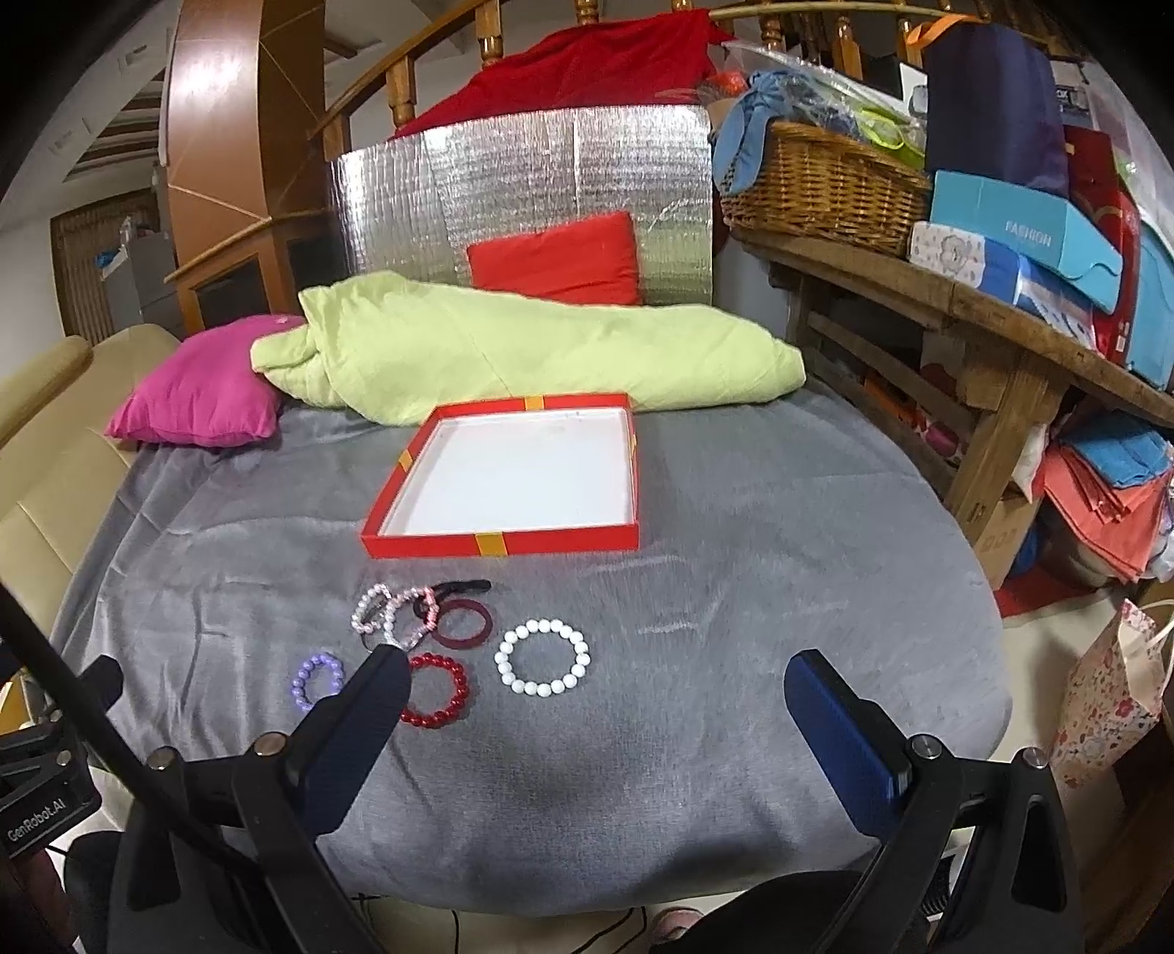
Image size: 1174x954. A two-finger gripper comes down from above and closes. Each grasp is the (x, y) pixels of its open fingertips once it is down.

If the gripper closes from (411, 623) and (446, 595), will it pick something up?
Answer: Yes

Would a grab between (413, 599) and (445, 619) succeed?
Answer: No

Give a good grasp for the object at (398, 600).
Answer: [[404, 632], [448, 588]]

